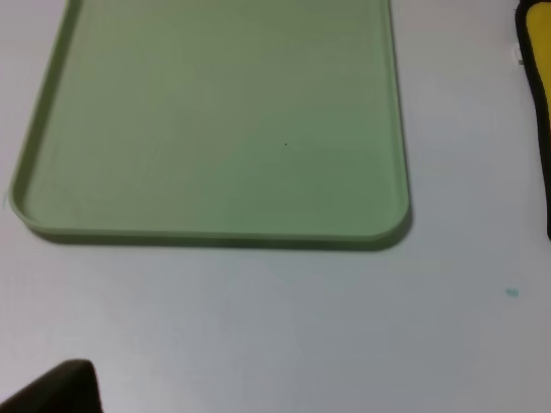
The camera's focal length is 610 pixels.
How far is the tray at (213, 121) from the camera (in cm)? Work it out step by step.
Real size ≈ 26.5 cm
Edge pixels: (30, 125), (401, 125)
Size in the image = 401 − 30 = 371 px
Depth = focal length × real size / size in the image = 610 × 26.5 / 371 = 43.6 cm
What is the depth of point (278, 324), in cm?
37.8
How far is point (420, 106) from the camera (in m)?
0.487
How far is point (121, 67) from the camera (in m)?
0.482
